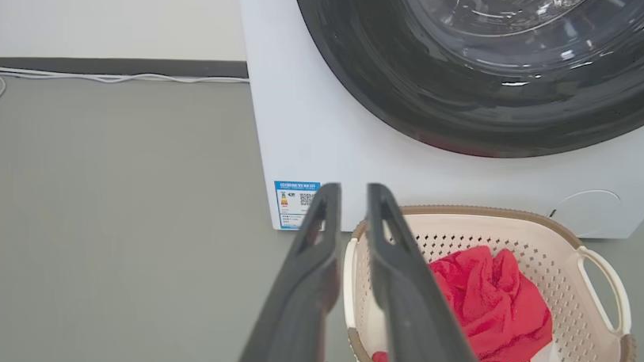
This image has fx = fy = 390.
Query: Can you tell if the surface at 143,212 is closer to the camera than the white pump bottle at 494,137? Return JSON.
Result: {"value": null}
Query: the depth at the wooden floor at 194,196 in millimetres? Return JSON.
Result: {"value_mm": null}
